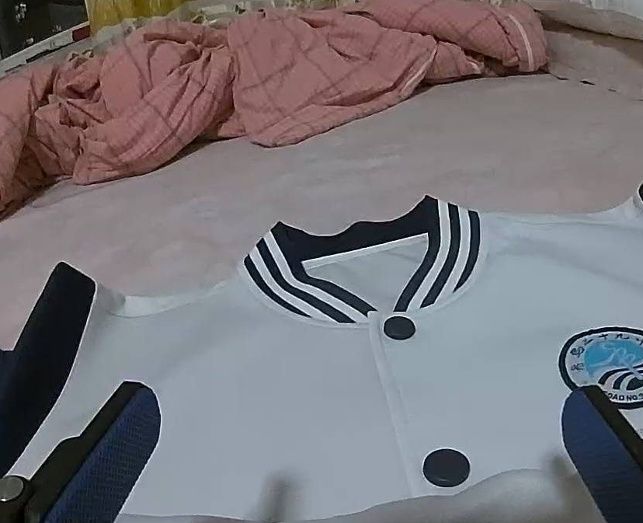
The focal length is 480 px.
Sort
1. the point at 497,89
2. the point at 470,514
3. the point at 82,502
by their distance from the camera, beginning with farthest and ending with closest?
the point at 497,89
the point at 470,514
the point at 82,502

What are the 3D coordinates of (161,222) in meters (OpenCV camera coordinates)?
(-0.195, -0.046, 0.556)

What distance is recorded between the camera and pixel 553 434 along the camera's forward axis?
0.550 ft

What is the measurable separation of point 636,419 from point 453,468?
8.0 centimetres

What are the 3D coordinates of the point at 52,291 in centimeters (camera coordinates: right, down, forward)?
(-19.0, 2.2, 29.9)

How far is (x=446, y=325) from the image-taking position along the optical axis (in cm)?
26.1

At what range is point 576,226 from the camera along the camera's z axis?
12.75 inches

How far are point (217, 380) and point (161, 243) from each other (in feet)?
0.888

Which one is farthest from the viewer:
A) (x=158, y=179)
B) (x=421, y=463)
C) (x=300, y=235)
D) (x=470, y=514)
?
(x=158, y=179)

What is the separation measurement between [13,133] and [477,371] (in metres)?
1.019

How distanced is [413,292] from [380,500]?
160 millimetres

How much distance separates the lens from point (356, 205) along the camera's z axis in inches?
18.13

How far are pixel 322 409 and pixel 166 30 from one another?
1018mm

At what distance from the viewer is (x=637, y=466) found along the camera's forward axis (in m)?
0.073

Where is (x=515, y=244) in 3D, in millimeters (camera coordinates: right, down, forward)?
(139, -12, 323)

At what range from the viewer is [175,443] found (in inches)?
8.55

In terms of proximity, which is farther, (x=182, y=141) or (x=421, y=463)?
(x=182, y=141)

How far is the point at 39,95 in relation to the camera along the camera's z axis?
90.8cm

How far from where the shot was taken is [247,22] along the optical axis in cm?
94.5

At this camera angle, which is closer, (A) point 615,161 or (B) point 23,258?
(A) point 615,161

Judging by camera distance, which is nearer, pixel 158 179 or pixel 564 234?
pixel 564 234

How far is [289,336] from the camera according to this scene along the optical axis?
0.285m

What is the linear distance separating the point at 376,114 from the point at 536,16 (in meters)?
0.540
